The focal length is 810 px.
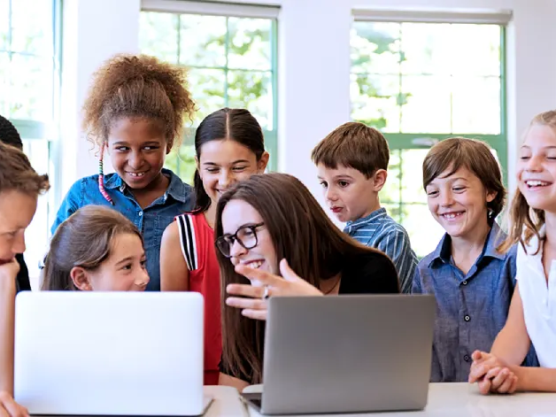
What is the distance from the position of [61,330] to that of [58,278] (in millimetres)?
769

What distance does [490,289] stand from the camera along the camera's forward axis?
222 centimetres

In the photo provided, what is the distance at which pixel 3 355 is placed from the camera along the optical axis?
1641 mm

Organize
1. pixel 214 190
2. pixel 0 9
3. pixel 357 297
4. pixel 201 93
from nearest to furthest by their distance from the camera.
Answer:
pixel 357 297 → pixel 214 190 → pixel 0 9 → pixel 201 93

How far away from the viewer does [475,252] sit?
2.32 meters

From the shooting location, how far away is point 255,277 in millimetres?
1583

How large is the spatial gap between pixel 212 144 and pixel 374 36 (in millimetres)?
4164

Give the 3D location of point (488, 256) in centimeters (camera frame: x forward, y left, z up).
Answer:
(224, -59, -13)

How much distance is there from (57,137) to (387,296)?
4.51m

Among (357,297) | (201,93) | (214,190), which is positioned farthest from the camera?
(201,93)

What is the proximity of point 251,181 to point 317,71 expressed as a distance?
4173mm

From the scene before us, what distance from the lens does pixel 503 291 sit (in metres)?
2.19

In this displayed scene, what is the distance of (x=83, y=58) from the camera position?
5.34 m

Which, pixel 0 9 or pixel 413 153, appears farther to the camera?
pixel 413 153

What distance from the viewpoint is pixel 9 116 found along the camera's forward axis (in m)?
5.12

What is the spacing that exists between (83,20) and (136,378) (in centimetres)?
435

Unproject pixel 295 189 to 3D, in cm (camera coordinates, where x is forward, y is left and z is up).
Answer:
(191, -4, 4)

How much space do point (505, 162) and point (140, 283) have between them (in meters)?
4.75

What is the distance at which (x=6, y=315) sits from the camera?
1669 millimetres

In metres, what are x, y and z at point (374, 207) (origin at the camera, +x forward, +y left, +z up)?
(2.64, -0.32, 0.00)

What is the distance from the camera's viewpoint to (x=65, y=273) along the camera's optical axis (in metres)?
2.15

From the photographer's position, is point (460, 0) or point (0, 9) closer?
point (0, 9)

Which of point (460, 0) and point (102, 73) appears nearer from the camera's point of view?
point (102, 73)
